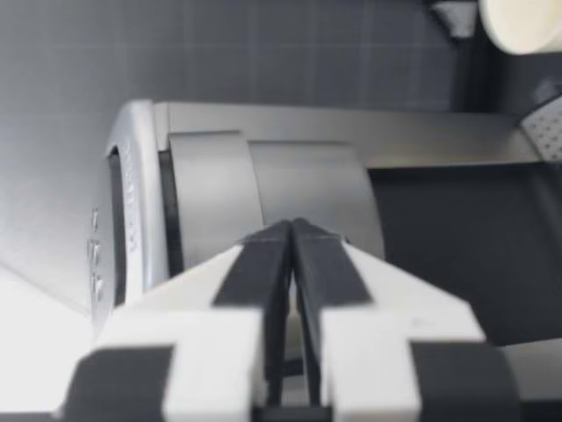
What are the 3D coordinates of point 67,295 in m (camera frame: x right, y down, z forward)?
(-0.242, 0.092, 0.585)

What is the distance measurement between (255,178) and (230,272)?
0.157 metres

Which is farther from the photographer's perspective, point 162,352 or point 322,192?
point 322,192

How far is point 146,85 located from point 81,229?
0.161 metres

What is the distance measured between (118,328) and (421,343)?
0.034 meters

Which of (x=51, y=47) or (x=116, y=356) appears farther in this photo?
(x=51, y=47)

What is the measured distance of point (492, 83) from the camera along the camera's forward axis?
0.496 metres

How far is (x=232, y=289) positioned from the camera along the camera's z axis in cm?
7.8

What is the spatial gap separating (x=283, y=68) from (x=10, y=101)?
0.827 ft

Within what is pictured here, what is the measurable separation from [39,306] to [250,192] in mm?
445

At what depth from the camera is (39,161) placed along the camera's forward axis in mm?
532

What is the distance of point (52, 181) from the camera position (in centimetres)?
54.1

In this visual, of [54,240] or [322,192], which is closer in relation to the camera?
[322,192]

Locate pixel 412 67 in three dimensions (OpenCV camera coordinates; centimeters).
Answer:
(11.6, -14.4, 57.3)

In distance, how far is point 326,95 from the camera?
1.855 feet

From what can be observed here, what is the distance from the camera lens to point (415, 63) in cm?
57.2

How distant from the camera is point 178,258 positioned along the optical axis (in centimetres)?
21.5

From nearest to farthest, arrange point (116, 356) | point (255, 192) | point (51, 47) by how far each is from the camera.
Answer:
point (116, 356) → point (255, 192) → point (51, 47)

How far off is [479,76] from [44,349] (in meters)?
0.526

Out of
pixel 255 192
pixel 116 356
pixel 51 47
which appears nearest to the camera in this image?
pixel 116 356

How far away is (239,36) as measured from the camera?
52.7cm

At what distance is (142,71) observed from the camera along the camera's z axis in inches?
20.47

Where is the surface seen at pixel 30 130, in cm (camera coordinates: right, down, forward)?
(-24.9, -7.2, 52.0)
